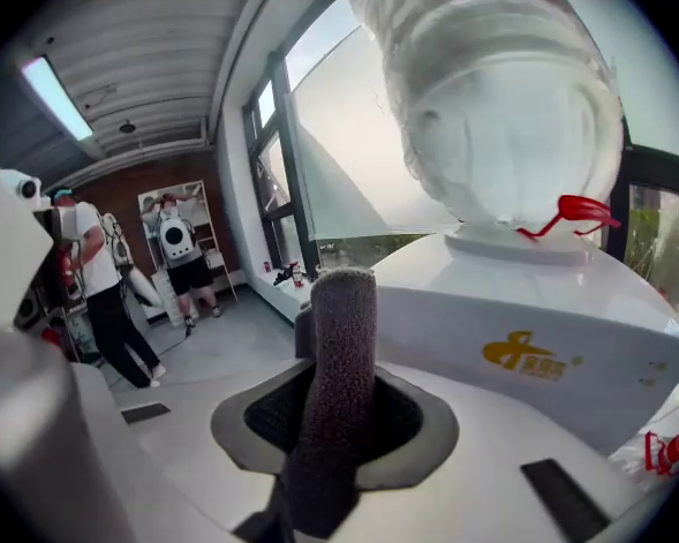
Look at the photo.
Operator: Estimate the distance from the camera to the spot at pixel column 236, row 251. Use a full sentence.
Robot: The spot at pixel column 236, row 251 lies at roughly 278.4 cm from the camera.
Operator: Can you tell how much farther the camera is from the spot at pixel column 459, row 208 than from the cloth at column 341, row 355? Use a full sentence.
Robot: Measured from the camera, the spot at pixel column 459, row 208 sits behind the cloth at column 341, row 355 by 7.1 cm.
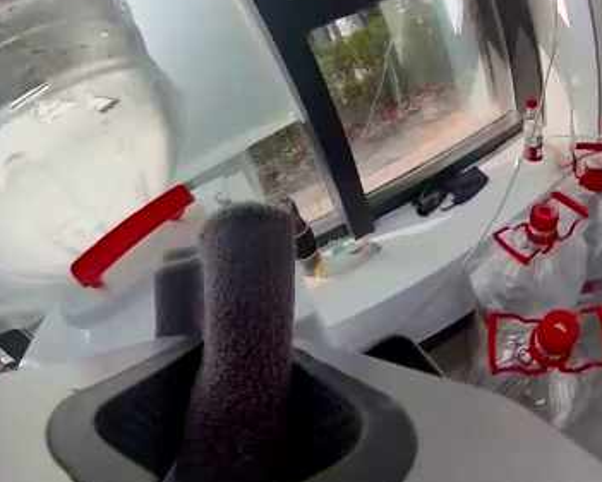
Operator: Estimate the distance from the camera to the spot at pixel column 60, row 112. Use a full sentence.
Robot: The spot at pixel column 60, row 112 lies at roughly 8.8 cm from the camera.
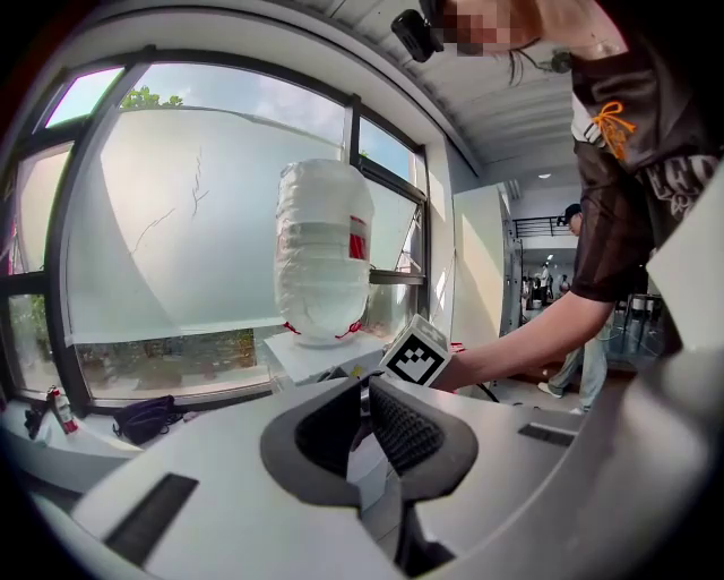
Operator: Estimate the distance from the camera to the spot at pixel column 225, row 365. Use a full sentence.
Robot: The spot at pixel column 225, row 365 lies at roughly 74.5 cm from the camera.
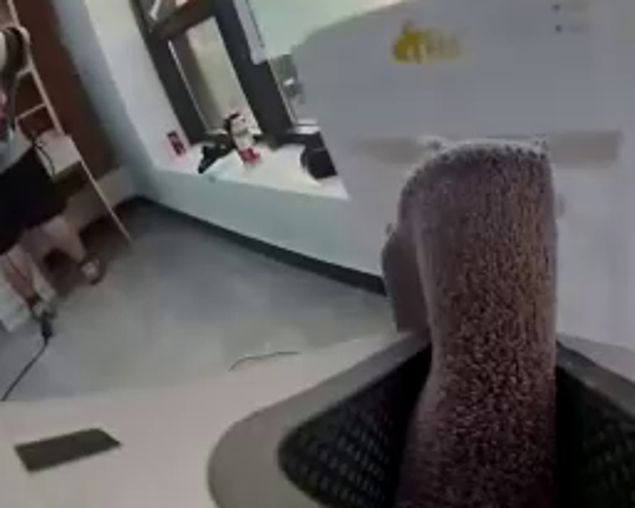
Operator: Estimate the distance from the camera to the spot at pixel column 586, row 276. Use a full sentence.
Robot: The spot at pixel column 586, row 276 lies at roughly 27.3 cm from the camera.
